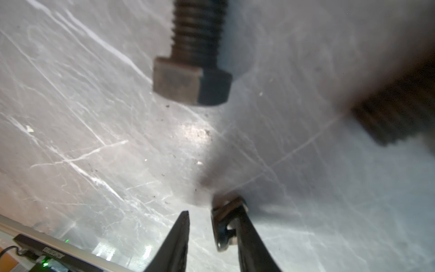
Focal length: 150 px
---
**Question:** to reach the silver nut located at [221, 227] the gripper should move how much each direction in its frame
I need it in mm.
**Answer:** 4 right, 1 down, 4 back

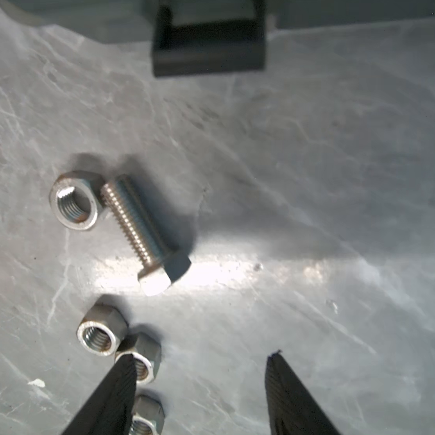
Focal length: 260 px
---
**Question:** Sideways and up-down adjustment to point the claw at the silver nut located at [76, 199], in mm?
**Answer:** 62 left, 39 up

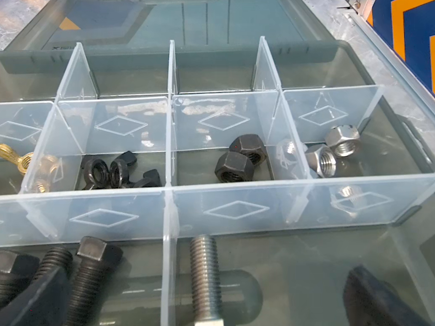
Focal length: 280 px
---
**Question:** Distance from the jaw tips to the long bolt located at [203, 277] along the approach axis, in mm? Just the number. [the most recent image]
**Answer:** 40

